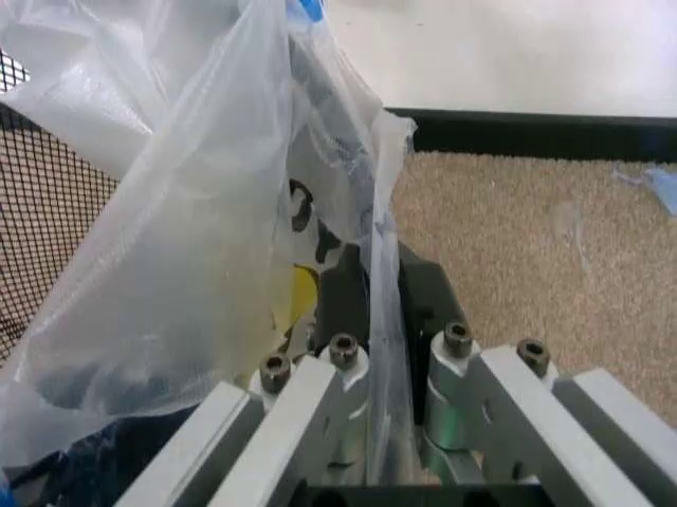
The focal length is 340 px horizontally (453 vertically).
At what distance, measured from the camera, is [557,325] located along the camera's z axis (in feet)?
1.176

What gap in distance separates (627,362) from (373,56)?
1.169ft

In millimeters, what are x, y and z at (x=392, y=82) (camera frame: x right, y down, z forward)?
(69, -157, 413)

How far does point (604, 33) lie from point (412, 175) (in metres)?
0.222

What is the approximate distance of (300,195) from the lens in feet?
0.484

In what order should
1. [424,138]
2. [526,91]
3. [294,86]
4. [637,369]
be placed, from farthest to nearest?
1. [424,138]
2. [526,91]
3. [637,369]
4. [294,86]

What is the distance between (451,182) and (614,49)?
18.8cm

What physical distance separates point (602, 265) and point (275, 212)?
15.64 inches

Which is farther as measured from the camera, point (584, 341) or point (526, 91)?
point (526, 91)

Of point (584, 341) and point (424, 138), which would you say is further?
point (424, 138)

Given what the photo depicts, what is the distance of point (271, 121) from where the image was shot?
0.458ft

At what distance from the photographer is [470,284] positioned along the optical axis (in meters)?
0.388

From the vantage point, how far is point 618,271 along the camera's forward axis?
14.74 inches

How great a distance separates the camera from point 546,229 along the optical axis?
0.403 meters

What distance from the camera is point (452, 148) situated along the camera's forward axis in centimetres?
45.5

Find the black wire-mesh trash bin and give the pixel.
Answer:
(31, 201)

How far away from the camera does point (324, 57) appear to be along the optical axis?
0.431ft

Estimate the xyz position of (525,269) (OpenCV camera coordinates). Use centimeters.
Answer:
(21.4, 1.1, 38.7)
